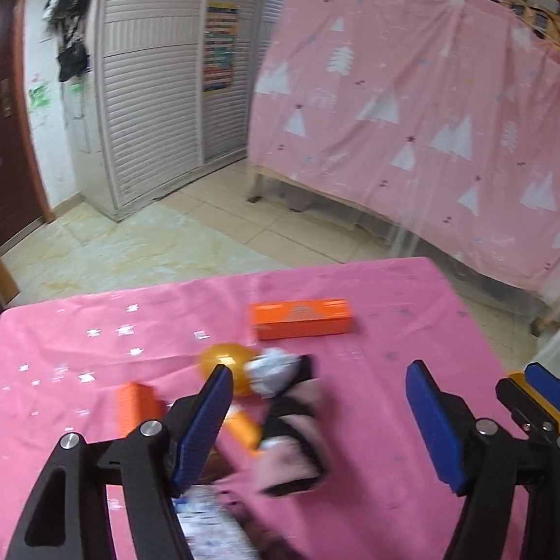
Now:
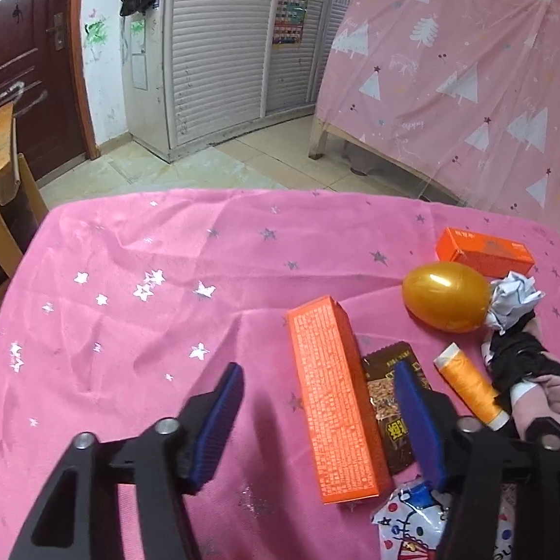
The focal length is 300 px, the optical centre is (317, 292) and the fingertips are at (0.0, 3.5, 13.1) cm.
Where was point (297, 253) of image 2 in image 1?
[142, 342]
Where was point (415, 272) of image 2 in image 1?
[207, 352]
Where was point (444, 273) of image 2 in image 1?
[224, 353]
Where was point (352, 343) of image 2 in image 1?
[153, 408]
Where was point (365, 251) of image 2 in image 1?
[191, 333]
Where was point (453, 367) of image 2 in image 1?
[232, 423]
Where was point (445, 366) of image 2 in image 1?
[227, 423]
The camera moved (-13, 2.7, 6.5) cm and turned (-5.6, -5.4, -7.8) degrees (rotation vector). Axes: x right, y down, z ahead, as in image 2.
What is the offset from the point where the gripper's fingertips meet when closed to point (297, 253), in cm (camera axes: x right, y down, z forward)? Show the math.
In image 1: (142, 342)
Lens distortion: too large to triangulate
Estimated depth ≈ 19.4 cm
Right of the camera = (x − centre x) × depth / focal length = (297 − 317) × 19.4 / 300 = -1.3 cm
Down from the camera = (y − centre y) × depth / focal length = (253 − 292) × 19.4 / 300 = -2.5 cm
Offset = (right, down, depth) − fingertips = (-1.3, -2.5, 19.4) − (0.0, 3.5, 13.1) = (-1.3, -6.0, 6.3) cm
If I closed now, would that point be between the fingertips? no
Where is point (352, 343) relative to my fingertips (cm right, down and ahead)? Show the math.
In image 1: (153, 408)
Lens distortion: too large to triangulate
Estimated depth ≈ 14.2 cm
Right of the camera = (x − centre x) × depth / focal length = (352 − 317) × 14.2 / 300 = 1.7 cm
Down from the camera = (y − centre y) × depth / focal length = (343 − 292) × 14.2 / 300 = 2.4 cm
Offset = (right, down, depth) − fingertips = (1.7, 2.4, 14.2) − (0.0, 3.5, 13.1) = (1.7, -1.1, 1.1) cm
If I closed now, would that point be between the fingertips? maybe
